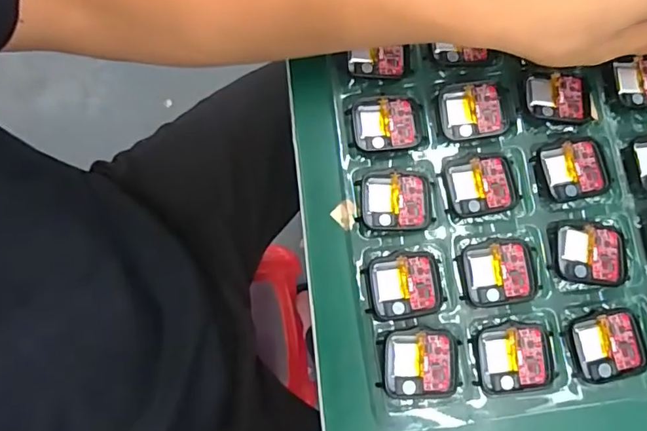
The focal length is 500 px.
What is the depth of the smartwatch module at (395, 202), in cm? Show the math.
Opposite edges: (359, 202), (430, 202)
Physical size ≈ 4.4 cm
Size in pixels = 430 - 359 = 71 px
Distance = focal length × physical size / size in pixels = 500 × 4.4 / 71 = 31.0 cm
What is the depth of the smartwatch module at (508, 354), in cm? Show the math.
Opposite edges: (475, 358), (552, 358)
Physical size ≈ 4.4 cm
Size in pixels = 552 - 475 = 77 px
Distance = focal length × physical size / size in pixels = 500 × 4.4 / 77 = 28.6 cm
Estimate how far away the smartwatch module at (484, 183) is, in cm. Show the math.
Opposite edges: (446, 195), (513, 180)
Physical size ≈ 4.2 cm
Size in pixels = √((513 - 446)² + (195 - 180)²) = 69 px
Distance = focal length × physical size / size in pixels = 500 × 4.2 / 69 = 30.4 cm
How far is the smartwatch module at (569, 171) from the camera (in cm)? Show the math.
Opposite edges: (542, 177), (601, 158)
Physical size ≈ 3.8 cm
Size in pixels = √((601 - 542)² + (177 - 158)²) = 62 px
Distance = focal length × physical size / size in pixels = 500 × 3.8 / 62 = 30.6 cm
